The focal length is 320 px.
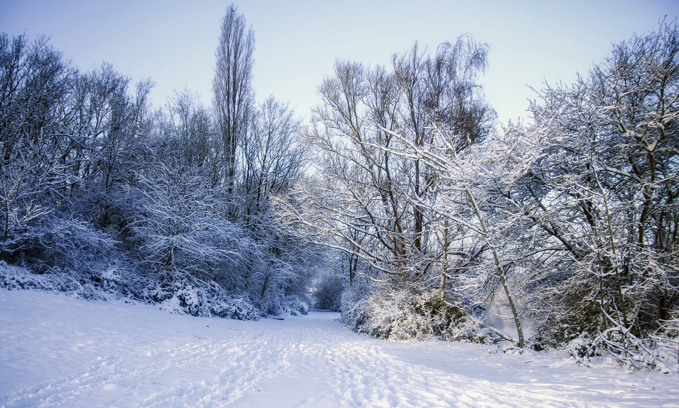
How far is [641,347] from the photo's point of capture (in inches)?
177

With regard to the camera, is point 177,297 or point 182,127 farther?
point 182,127

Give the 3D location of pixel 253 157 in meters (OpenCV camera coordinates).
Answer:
(-5.26, -2.83, 19.38)

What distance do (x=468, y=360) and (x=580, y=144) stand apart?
178 inches

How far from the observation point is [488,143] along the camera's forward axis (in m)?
6.61

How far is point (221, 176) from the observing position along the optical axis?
18141 mm

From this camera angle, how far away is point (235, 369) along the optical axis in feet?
15.7

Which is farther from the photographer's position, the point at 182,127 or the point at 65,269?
the point at 182,127

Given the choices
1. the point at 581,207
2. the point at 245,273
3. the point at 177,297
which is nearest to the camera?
the point at 581,207

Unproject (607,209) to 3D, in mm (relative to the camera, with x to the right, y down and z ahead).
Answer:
(3885, 74, 4613)

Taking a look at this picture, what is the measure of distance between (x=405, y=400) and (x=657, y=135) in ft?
19.0

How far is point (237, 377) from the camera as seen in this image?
4.38 meters

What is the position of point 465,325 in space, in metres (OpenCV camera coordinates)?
(3.63, 3.49, 9.16)

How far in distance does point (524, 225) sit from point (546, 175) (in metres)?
1.05

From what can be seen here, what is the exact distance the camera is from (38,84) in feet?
36.2

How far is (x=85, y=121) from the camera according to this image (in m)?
12.9

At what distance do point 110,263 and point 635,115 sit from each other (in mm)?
14877

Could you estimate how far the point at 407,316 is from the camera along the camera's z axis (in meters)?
10.1

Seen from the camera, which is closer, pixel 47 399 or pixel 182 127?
pixel 47 399

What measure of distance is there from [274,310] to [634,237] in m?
17.4

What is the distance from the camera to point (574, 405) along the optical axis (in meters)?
3.21

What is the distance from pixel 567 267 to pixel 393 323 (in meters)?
5.36

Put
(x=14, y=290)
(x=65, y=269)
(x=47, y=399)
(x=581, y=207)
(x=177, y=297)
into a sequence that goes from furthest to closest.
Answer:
1. (x=177, y=297)
2. (x=65, y=269)
3. (x=14, y=290)
4. (x=581, y=207)
5. (x=47, y=399)
